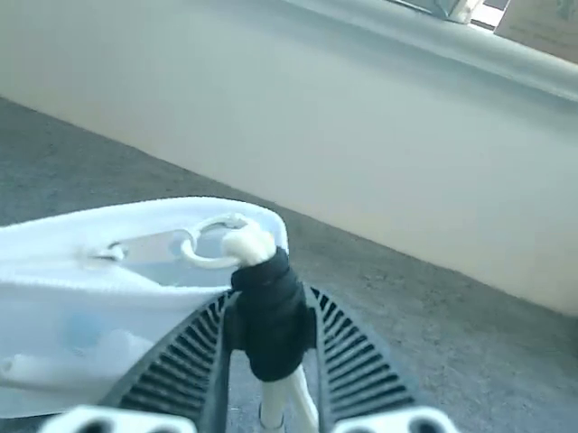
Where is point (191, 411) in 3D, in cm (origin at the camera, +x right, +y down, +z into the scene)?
(-2.2, 3.9, 8.1)

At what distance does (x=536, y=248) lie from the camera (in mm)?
501

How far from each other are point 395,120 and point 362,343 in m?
0.41

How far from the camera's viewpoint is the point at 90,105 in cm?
56.7

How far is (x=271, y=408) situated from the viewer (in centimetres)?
13.0

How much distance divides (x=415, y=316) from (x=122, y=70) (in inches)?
18.61

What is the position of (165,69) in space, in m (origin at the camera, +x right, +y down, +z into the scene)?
(-0.170, -0.186, 0.516)

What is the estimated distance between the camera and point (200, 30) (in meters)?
0.48

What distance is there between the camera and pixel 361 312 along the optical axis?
1.381ft

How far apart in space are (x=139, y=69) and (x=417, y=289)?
444mm

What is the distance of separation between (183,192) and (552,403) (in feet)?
1.51

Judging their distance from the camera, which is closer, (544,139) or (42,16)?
(544,139)

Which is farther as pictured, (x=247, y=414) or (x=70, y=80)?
(x=70, y=80)

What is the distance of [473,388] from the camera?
375 millimetres

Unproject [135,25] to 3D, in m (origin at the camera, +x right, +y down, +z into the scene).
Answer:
(-0.201, -0.233, 0.498)

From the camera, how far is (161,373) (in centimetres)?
8.9

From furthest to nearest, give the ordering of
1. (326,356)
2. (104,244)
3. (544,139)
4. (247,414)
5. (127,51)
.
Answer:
(127,51) → (544,139) → (247,414) → (104,244) → (326,356)

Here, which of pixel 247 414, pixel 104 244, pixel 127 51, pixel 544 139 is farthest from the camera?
pixel 127 51

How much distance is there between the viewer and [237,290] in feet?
0.41

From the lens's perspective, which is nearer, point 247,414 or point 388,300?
point 247,414

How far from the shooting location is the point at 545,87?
0.41m

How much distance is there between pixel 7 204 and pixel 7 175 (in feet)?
0.19

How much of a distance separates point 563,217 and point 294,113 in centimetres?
34.0
